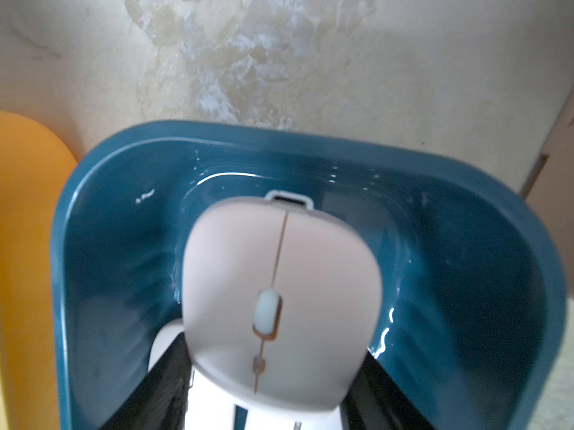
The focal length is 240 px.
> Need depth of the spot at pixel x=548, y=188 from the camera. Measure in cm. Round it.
12 cm
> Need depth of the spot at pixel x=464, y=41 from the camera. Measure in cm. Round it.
12 cm
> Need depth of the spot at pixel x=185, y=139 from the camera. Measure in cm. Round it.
7 cm
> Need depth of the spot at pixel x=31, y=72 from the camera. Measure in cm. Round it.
13 cm
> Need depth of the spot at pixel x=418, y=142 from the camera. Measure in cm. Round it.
13 cm
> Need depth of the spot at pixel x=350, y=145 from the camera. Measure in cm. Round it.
7 cm
